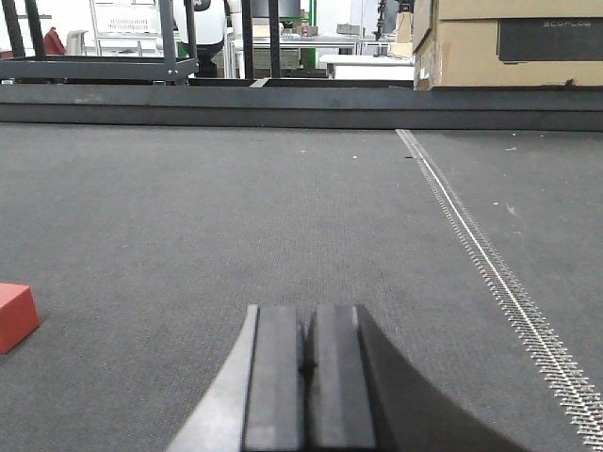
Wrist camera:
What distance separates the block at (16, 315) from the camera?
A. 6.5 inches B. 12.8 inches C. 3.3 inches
B. 12.8 inches

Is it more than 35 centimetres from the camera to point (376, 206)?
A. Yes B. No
A. Yes

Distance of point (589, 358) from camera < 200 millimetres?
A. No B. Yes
A. No

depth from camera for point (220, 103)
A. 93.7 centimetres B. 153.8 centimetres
A. 93.7 centimetres

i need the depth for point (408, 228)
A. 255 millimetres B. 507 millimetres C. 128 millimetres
B. 507 millimetres

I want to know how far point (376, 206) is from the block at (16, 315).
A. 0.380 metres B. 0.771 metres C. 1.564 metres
A. 0.380 metres

